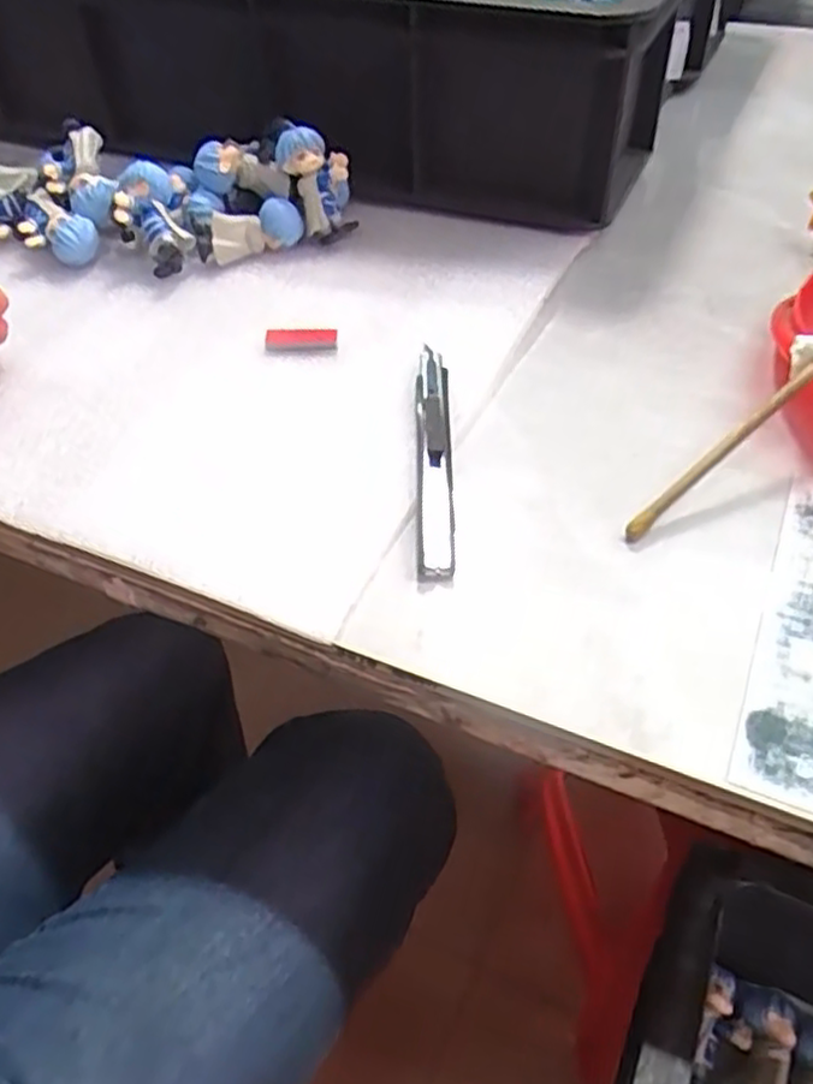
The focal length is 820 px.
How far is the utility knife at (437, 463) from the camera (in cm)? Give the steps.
Opposite edges: (434, 350), (435, 582)
True size across the line of sight: about 10.2 cm
Size in pixels = sqrt((435 - 434)^2 + (582 - 350)^2) = 232 px
Depth = focal length * true size / size in pixels = 820 * 10.2 / 232 = 36.1 cm
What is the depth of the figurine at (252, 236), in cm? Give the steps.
Opposite edges: (203, 245), (303, 221)
True size across the line of sight: about 6.1 cm
Size in pixels = sqrt((303 - 203)^2 + (245 - 221)^2) = 103 px
Depth = focal length * true size / size in pixels = 820 * 6.1 / 103 = 48.6 cm
